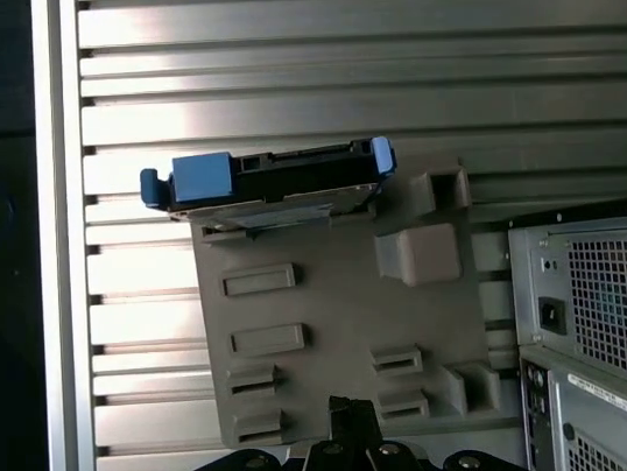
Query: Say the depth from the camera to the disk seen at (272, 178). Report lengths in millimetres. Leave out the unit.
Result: 216
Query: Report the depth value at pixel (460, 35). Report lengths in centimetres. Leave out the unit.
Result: 37.4
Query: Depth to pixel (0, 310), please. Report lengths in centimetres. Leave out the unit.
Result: 116.9
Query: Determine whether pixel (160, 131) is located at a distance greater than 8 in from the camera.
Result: yes
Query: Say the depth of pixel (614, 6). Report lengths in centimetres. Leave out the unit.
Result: 37.5
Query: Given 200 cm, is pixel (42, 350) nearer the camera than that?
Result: yes
